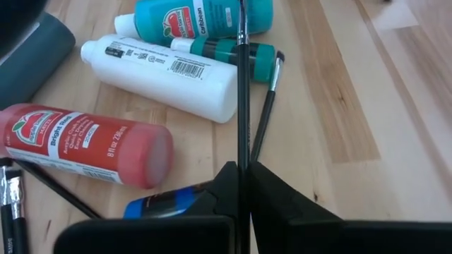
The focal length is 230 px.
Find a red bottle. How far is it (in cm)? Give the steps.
Location: (106, 148)
Opposite edges: (79, 174), (90, 114)
Apparent span = sqrt((90 - 79)**2 + (174 - 114)**2) = 61 px
Real span ~ 4.5 cm
Depth = focal length * real span / apparent span = 230 * 4.5 / 61 = 17.0 cm
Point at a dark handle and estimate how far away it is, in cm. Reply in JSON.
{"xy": [19, 223], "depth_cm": 18.4}
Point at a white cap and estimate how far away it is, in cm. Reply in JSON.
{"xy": [124, 20], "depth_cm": 23.5}
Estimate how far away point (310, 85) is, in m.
0.22
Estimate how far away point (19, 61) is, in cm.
22.4
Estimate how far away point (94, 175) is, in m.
0.17
